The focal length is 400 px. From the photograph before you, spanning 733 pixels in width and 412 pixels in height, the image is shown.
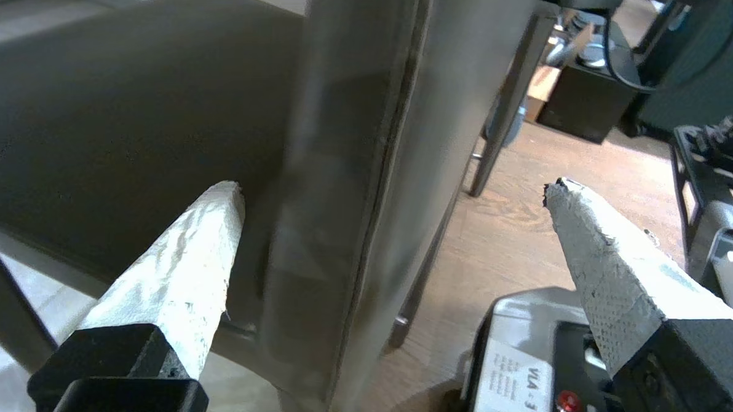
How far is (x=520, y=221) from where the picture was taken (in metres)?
1.19

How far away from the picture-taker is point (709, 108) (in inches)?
62.93

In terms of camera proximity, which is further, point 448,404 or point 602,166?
point 602,166

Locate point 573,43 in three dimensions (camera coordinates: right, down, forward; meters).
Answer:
(0.811, -0.640, 1.583)

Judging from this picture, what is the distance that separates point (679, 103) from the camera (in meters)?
1.62

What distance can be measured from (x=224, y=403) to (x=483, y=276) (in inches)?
25.72

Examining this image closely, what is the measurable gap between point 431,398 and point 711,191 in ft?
1.83

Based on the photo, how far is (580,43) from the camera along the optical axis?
5.223ft

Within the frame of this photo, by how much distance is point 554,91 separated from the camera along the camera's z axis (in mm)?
1506

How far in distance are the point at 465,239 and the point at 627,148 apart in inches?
40.20

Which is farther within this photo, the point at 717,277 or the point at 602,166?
the point at 602,166

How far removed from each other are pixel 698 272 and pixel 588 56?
4.290ft

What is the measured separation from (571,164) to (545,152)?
10.0 centimetres

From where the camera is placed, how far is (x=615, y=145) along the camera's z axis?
5.414 ft

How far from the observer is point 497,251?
1087mm

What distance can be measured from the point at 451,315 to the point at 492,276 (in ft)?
0.60

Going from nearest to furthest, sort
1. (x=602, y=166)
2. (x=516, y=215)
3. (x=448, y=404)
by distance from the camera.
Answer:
(x=448, y=404)
(x=516, y=215)
(x=602, y=166)

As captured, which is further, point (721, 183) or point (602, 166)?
point (602, 166)

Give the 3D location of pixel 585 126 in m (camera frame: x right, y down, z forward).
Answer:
(0.857, -0.311, 1.580)

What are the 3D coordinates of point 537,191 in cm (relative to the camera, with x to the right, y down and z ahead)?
(56.1, -4.8, 132.2)

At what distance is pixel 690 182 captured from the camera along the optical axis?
55.0cm

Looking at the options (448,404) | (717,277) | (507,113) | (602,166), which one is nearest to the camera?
(717,277)

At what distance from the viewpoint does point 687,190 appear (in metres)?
0.57
